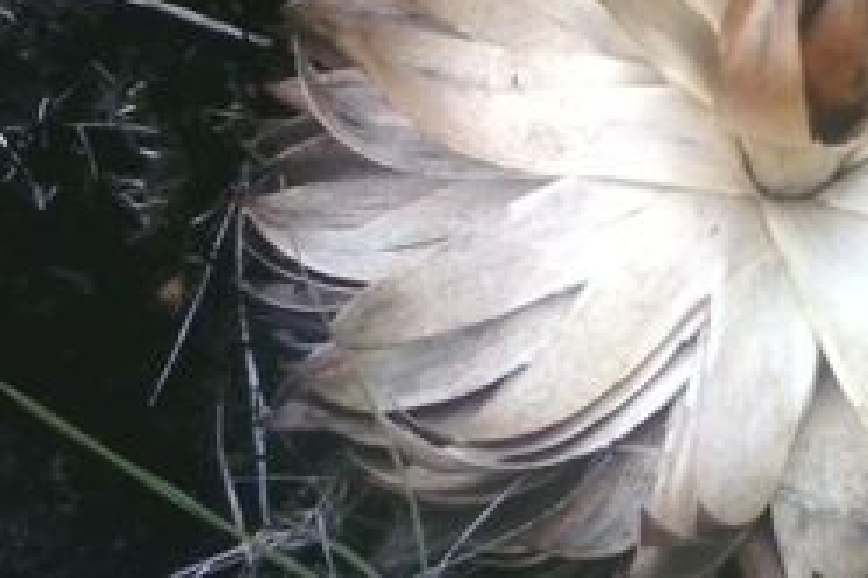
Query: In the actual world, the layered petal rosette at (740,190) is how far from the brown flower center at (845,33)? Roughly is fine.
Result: 0.1 meters.
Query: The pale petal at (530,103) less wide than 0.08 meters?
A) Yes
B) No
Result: A)
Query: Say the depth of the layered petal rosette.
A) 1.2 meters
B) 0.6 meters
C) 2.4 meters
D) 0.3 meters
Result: A)
